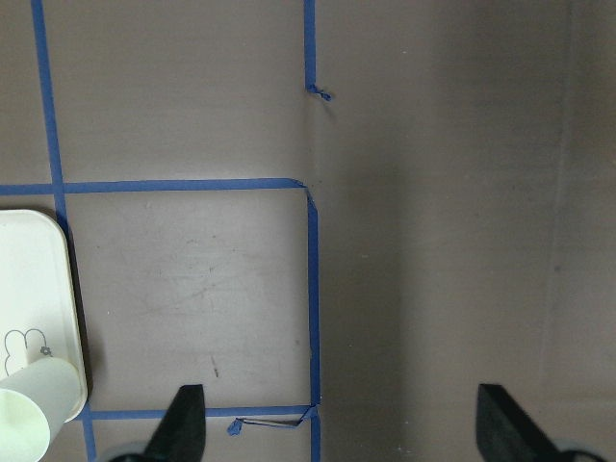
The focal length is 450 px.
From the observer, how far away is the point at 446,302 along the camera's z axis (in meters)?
0.449

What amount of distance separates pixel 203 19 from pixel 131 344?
1.044ft

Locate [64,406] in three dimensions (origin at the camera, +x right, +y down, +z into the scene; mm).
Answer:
(-225, 159, 406)

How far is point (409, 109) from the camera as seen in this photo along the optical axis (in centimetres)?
41.1

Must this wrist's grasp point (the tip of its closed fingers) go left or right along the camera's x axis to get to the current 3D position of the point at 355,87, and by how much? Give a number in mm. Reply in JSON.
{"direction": "right", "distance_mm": 29}

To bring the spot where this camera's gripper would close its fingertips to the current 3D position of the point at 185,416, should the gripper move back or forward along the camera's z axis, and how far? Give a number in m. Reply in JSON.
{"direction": "back", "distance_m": 0.037}

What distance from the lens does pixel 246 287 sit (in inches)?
17.39

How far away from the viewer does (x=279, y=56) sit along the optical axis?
0.400 meters

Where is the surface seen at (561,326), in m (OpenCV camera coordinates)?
(0.257, 0.096, 0.456)

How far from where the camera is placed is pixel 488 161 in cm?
42.2

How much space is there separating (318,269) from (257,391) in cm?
14.5

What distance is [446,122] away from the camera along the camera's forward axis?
41.4cm

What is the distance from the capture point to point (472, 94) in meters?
0.410

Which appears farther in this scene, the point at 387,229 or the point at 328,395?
the point at 328,395

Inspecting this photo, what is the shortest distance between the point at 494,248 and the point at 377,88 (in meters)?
0.192

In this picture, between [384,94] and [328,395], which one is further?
[328,395]

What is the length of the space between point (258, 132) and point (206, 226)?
103mm

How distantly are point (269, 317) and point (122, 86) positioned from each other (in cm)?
25.7

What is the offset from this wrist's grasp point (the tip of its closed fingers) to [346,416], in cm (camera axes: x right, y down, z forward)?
(2.5, 13.6, 31.1)

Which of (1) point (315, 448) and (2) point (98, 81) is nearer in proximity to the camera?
(2) point (98, 81)

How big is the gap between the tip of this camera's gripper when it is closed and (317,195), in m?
0.281

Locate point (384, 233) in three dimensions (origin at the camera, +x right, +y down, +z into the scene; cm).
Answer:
(7.2, 0.0, 43.4)

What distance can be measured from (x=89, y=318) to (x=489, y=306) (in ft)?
1.315

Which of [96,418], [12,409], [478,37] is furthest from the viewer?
[96,418]

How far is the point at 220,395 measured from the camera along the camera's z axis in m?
0.464

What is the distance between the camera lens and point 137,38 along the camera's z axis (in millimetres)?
395

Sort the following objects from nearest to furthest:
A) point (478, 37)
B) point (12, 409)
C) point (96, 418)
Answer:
point (478, 37)
point (12, 409)
point (96, 418)
